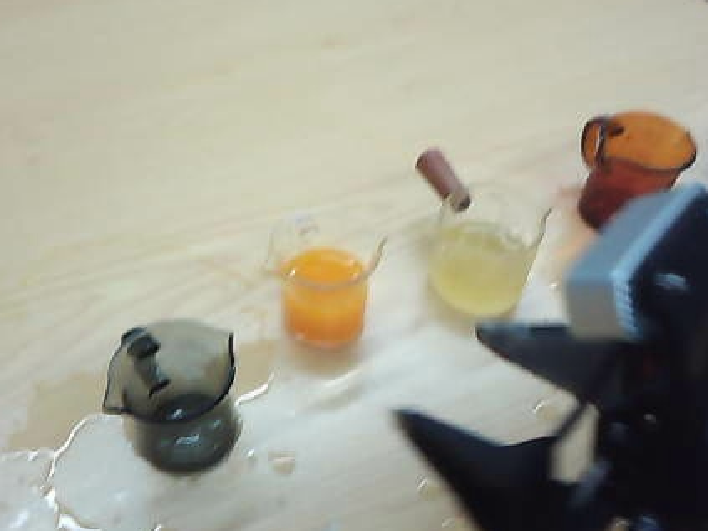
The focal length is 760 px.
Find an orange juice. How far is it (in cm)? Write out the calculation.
Pixel: (327, 278)
Opposite edges: (324, 248), (324, 345)
Size in the image = 345 − 248 = 97 px
Real size ≈ 5.7 cm
Distance = focal length × real size / size in the image = 760 × 5.7 / 97 = 44.7 cm
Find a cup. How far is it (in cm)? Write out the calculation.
Pixel: (482, 253)
Opposite edges: (435, 236), (531, 265)
Size in the image = √((531 − 435)² + (265 − 236)²) = 100 px
Real size ≈ 6.4 cm
Distance = focal length × real size / size in the image = 760 × 6.4 / 100 = 48.6 cm
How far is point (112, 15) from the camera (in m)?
0.64
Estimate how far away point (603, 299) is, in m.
0.23
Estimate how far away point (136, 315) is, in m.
0.45
